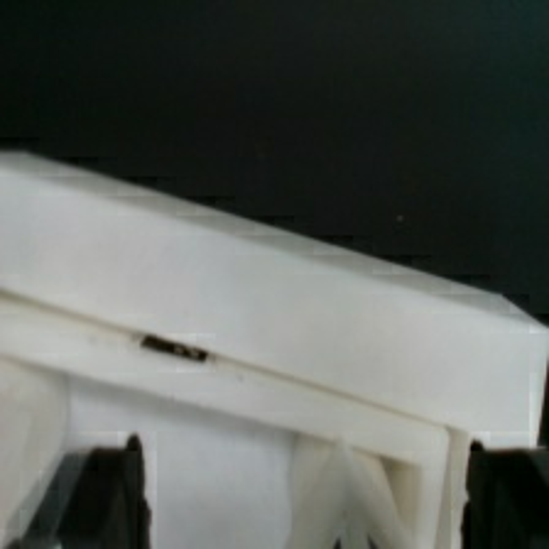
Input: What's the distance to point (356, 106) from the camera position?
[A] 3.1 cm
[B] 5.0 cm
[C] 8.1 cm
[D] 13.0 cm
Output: D
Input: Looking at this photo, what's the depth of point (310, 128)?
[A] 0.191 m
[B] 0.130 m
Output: B
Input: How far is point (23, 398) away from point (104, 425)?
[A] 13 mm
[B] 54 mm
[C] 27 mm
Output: C
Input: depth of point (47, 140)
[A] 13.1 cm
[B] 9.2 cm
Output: A
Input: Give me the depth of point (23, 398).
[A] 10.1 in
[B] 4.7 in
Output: B
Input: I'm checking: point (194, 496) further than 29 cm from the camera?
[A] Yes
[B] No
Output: B
